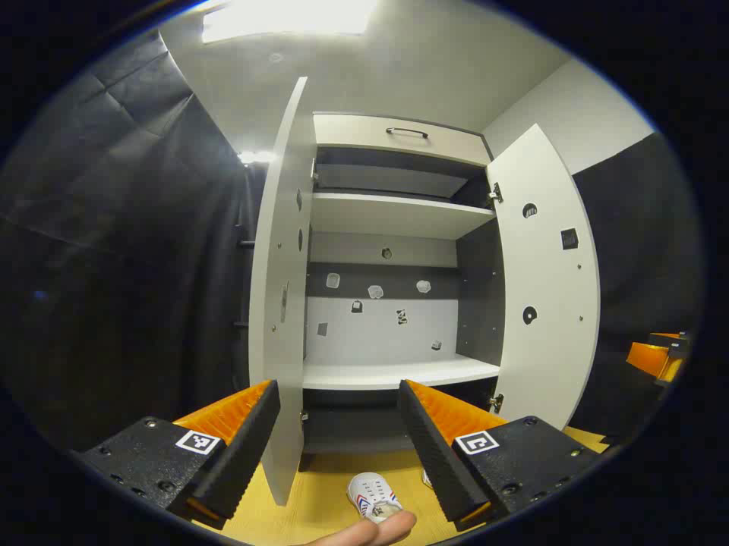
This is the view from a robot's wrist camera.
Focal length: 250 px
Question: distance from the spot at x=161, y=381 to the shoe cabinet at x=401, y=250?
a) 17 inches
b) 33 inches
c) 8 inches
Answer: b

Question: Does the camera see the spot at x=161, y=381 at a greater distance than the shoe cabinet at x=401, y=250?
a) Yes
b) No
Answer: b

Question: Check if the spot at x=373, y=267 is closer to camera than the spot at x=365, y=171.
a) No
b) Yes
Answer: a

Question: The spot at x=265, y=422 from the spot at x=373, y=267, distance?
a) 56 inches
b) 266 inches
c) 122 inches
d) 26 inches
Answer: d

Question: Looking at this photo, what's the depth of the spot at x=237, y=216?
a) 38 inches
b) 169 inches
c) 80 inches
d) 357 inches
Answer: a

